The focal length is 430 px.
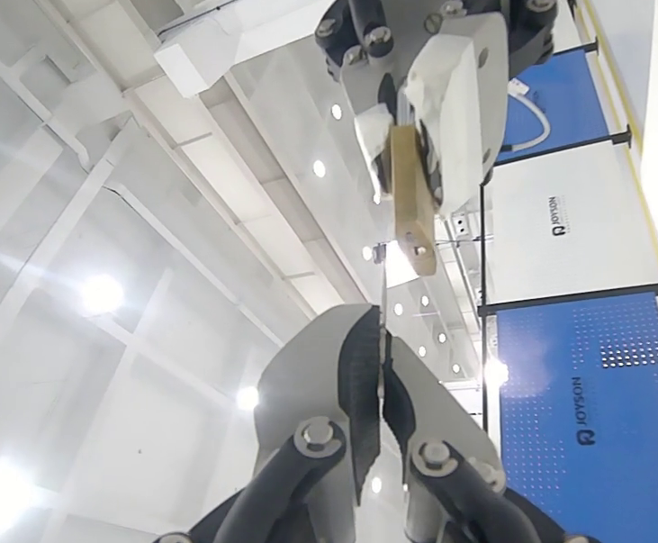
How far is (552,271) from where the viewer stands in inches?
103.66

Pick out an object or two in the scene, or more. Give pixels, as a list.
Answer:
- thin key (383, 303)

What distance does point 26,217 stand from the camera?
262.3 centimetres

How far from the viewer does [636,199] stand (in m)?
2.721

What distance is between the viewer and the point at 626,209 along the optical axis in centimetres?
270.0

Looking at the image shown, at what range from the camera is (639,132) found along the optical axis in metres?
2.782

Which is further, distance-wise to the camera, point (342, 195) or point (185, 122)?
point (342, 195)

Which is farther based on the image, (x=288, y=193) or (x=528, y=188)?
(x=288, y=193)

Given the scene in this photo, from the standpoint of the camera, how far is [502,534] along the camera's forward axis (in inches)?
2.49

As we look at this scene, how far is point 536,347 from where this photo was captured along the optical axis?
2.359 meters

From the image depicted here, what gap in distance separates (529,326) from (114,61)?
317.5 cm

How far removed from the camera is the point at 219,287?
368.1cm

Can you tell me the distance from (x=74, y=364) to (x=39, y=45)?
191.7cm

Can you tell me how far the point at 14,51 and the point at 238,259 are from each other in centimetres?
196.3

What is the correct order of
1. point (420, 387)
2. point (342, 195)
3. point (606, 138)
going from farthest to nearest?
point (342, 195) > point (606, 138) > point (420, 387)

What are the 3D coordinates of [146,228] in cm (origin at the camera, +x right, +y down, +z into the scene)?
(-124.5, -28.4, 319.8)

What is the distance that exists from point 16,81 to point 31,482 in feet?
7.275

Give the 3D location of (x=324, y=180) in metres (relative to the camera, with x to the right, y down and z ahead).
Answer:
(-0.041, -1.008, 5.103)
